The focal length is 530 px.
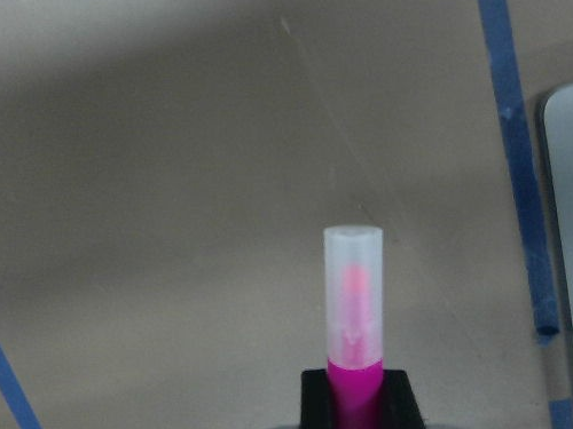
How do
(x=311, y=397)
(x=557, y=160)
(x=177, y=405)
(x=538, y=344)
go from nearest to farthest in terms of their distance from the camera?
(x=311, y=397) < (x=557, y=160) < (x=538, y=344) < (x=177, y=405)

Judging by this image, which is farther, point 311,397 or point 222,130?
point 222,130

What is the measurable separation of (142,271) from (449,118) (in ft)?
0.46

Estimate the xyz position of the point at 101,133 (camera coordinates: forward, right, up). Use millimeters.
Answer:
(213, -73, 32)

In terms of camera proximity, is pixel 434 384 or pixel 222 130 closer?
pixel 222 130

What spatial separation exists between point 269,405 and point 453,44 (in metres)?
0.17

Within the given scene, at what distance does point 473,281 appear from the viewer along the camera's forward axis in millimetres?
219

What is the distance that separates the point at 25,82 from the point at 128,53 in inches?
1.68

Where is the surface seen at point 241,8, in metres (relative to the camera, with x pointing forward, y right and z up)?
(0.195, -0.017, 0.076)

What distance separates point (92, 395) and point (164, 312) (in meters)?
0.06

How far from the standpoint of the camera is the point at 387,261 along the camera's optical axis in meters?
0.22

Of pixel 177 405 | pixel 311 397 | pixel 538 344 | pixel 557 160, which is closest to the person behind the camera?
pixel 311 397

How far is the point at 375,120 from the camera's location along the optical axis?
203mm

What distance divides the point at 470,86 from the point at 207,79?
0.10 metres

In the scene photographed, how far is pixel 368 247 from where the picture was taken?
138 millimetres

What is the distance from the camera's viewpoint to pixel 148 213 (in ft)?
0.72

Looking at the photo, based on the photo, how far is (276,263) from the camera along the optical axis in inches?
8.78

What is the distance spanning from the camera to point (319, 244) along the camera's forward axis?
0.22 meters

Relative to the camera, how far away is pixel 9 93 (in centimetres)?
21.1

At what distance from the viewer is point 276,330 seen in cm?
23.2

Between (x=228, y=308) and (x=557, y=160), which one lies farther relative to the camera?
(x=228, y=308)

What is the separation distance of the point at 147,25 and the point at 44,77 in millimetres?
45

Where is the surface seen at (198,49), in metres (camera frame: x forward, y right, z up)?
(0.201, -0.033, 0.062)
